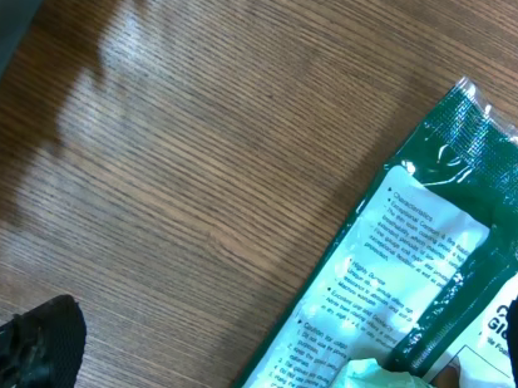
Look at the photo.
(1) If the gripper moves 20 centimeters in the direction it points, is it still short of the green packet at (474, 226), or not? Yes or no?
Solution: no
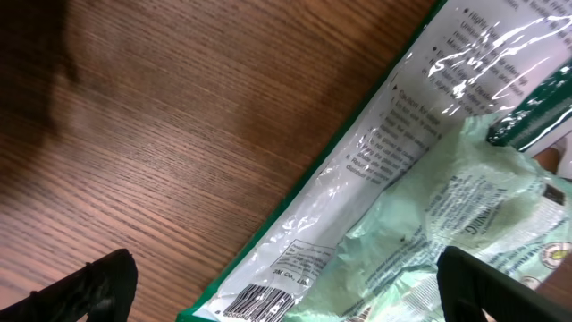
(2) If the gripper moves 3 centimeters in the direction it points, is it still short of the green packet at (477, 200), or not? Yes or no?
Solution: no
